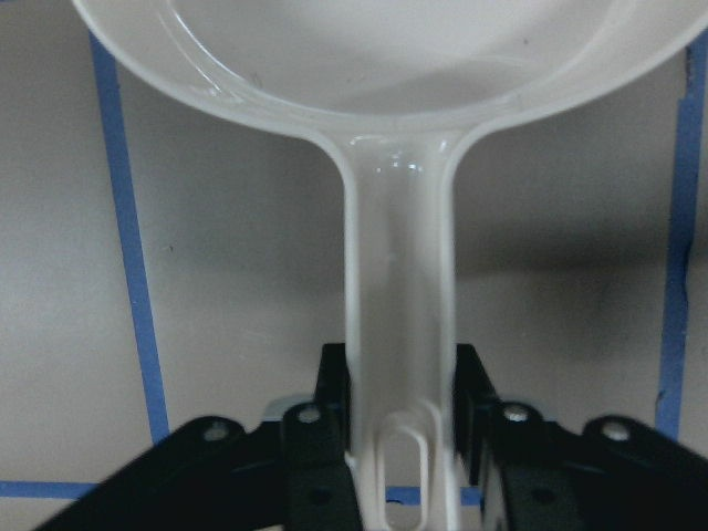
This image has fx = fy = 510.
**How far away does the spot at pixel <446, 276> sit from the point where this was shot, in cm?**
14.5

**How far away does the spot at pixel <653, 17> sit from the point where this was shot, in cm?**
15.4

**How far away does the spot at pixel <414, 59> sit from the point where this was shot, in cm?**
18.1

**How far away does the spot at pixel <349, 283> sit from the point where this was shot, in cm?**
14.6

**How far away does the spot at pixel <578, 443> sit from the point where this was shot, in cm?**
10.4

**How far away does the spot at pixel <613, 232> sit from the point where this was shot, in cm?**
21.6

